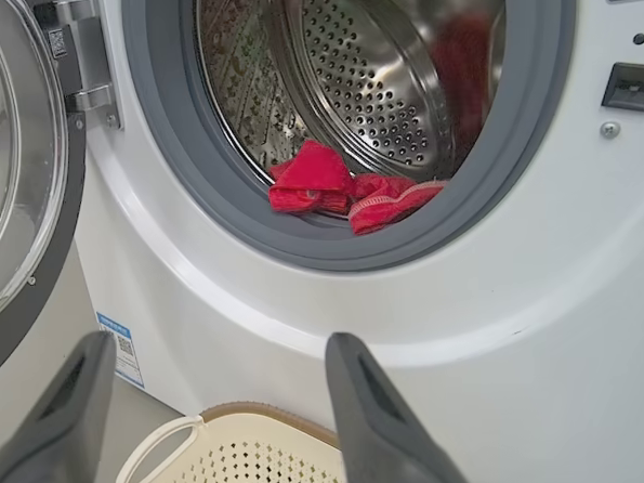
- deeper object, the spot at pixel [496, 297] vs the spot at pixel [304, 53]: The spot at pixel [304, 53].
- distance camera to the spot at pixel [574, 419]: 15 in.
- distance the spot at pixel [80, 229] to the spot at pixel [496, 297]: 18 in.
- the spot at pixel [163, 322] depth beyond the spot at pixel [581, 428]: 8 in.
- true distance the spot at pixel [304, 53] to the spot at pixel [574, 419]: 24 in.
